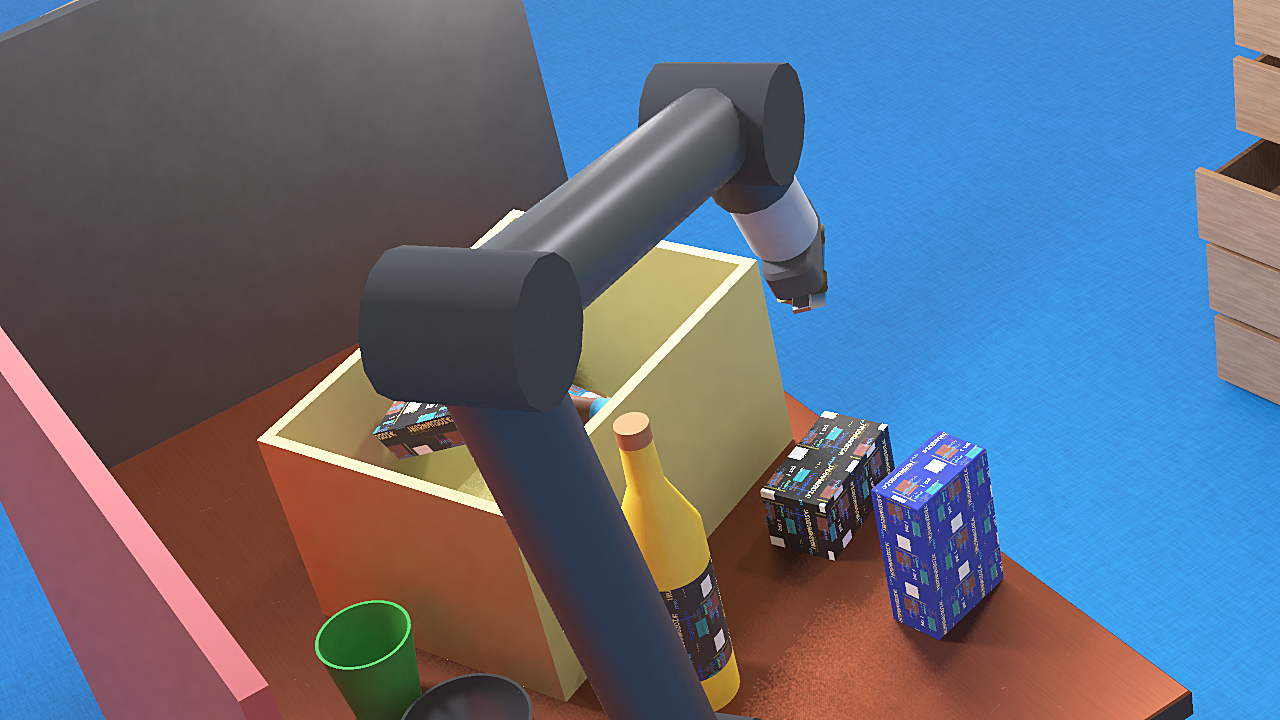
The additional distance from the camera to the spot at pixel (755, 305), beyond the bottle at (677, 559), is 0.28 metres.
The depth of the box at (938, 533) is 1.88 metres.
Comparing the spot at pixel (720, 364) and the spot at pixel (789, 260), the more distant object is the spot at pixel (720, 364).
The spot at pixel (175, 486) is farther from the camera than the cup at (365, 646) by 0.35 metres.
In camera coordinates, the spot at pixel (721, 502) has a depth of 2.12 metres.
